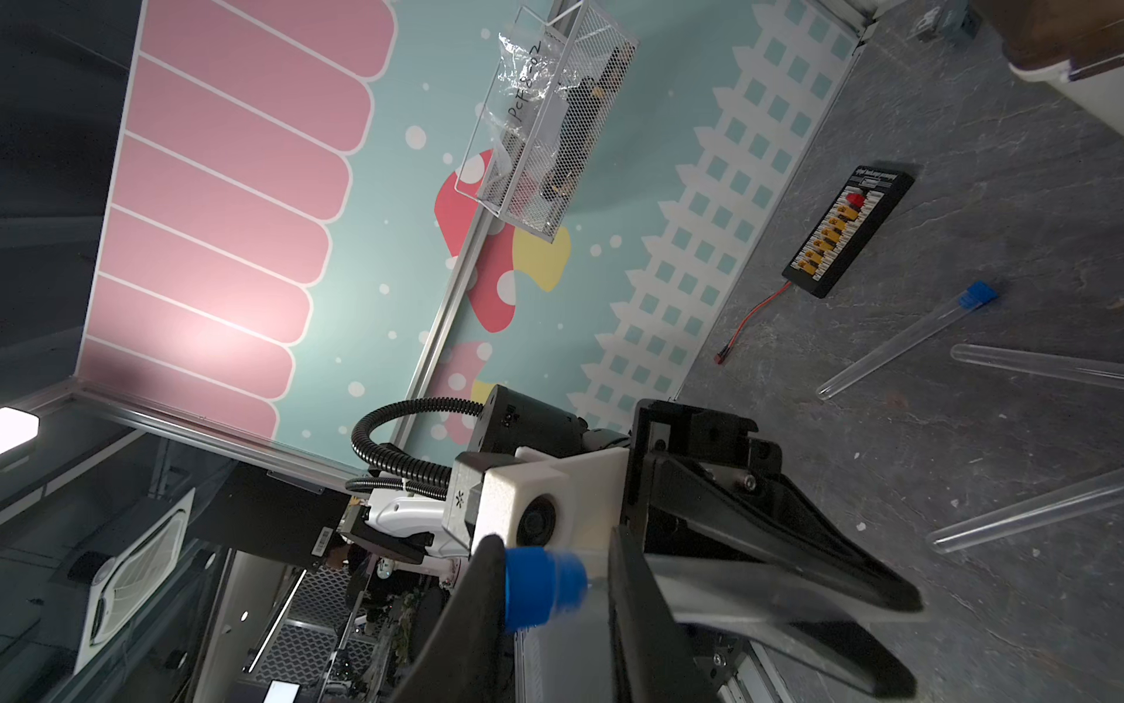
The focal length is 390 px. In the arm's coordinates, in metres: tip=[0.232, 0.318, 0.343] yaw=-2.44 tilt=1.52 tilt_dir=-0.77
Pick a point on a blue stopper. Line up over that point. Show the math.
Blue stopper: pixel (548, 582)
Going straight down, the gripper lands at: (816, 641)
Offset right in the picture ≈ 0.006 m (as if seen from straight overhead; perspective puts the point's pixel left of the landing spot)
Offset up in the picture ≈ -0.008 m (as if seen from straight overhead; perspective puts the point's pixel above the landing spot)
Picture right, in the arm's axes = (cos(yaw), sin(yaw)) = (cos(-2.44), sin(-2.44)) = (-0.764, -0.645)
Picture up, in the arm's axes = (-sin(yaw), cos(yaw)) = (0.645, -0.764)
Move = offset right * picture right + offset up * picture up = 0.006 * (-0.764, -0.645) + (-0.008) * (0.645, -0.764) = (-0.010, 0.002) m
Goal = tip + move = (0.232, 0.318) + (-0.010, 0.002) = (0.222, 0.320) m
Length of the move = sqrt((-0.010)^2 + 0.002^2) = 0.010 m
Already lined up (within 0.02 m)? 0.010 < 0.02, so yes
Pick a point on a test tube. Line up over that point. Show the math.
Test tube: pixel (977, 296)
Going straight down, the gripper lands at: (816, 641)
Offset right in the picture ≈ 0.103 m
Offset up in the picture ≈ 0.239 m
Picture right, in the arm's axes = (cos(yaw), sin(yaw)) = (cos(-2.44), sin(-2.44)) = (-0.764, -0.645)
Picture up, in the arm's axes = (-sin(yaw), cos(yaw)) = (0.645, -0.764)
Move = offset right * picture right + offset up * picture up = 0.103 * (-0.764, -0.645) + 0.239 * (0.645, -0.764) = (0.075, -0.249) m
Goal = tip + move = (0.232, 0.318) + (0.075, -0.249) = (0.307, 0.069) m
Length of the move = sqrt(0.075^2 + (-0.249)^2) = 0.260 m
Already lined up (within 0.02 m)? 0.260 >= 0.02, so no
